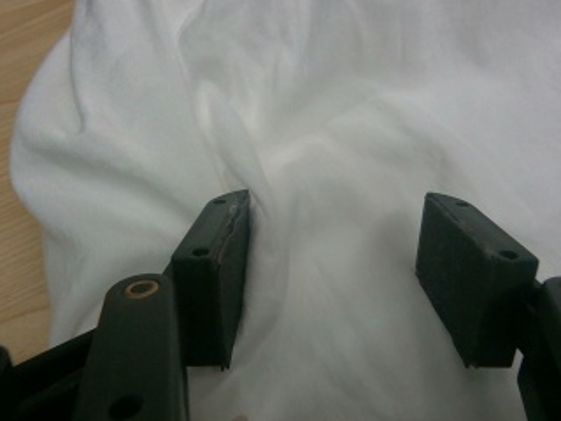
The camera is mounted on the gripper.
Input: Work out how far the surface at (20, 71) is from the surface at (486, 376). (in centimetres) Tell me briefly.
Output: Approximately 21 centimetres.
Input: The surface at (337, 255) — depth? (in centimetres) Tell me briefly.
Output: 10 centimetres or so.
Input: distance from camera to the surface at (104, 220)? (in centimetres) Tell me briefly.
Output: Somewhere near 11 centimetres.
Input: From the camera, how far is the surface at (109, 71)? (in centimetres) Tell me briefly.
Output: Estimated at 16 centimetres.
